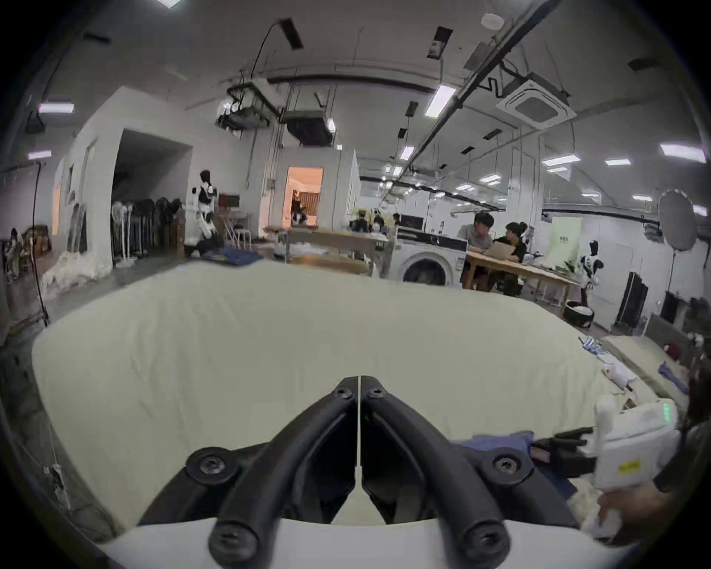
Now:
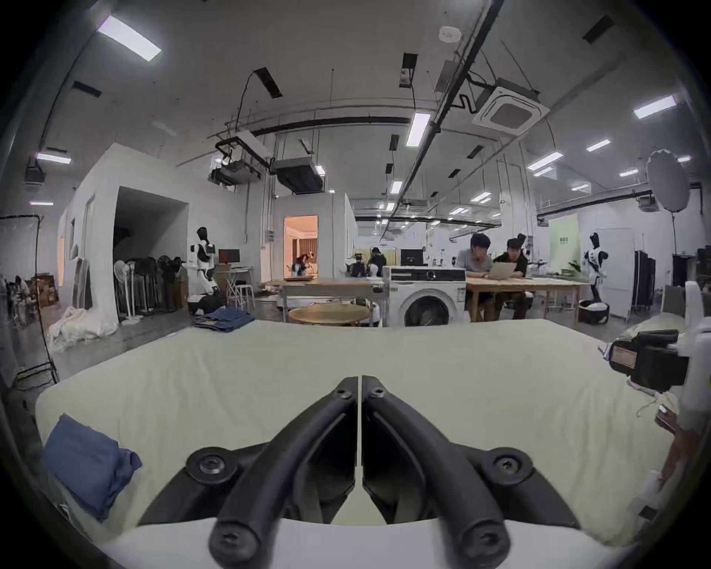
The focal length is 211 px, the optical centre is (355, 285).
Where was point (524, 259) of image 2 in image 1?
[523, 245]
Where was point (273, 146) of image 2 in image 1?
[287, 96]
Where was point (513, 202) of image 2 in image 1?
[522, 190]
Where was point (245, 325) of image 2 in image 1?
[254, 263]
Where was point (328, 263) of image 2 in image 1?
[328, 217]
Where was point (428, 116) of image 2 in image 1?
[452, 90]
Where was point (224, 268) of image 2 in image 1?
[223, 212]
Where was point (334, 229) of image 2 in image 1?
[338, 184]
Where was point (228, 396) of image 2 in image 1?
[249, 321]
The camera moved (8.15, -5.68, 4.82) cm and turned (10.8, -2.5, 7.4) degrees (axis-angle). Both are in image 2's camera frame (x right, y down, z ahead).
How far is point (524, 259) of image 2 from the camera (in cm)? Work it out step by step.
In image 1: (523, 245)
Lens distortion: too large to triangulate
Depth ≈ 204.7 cm
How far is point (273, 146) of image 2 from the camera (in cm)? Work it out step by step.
In image 1: (287, 96)
Lens distortion: too large to triangulate
Depth ≈ 496.7 cm
